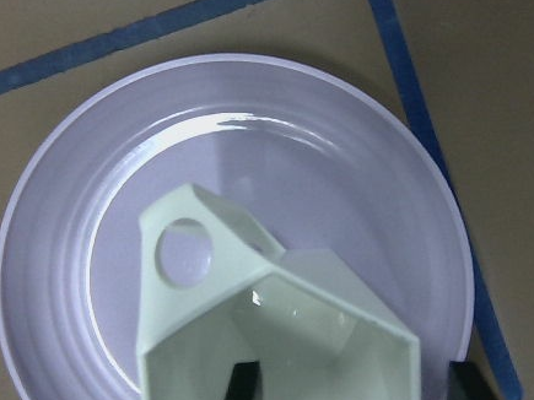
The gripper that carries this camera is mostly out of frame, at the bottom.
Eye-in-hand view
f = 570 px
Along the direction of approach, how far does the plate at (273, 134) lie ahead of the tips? Around 9.7 cm forward.
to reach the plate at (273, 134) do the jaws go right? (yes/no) no
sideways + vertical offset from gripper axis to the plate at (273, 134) It's 3.1 cm left and 6.9 cm up in the gripper's frame.
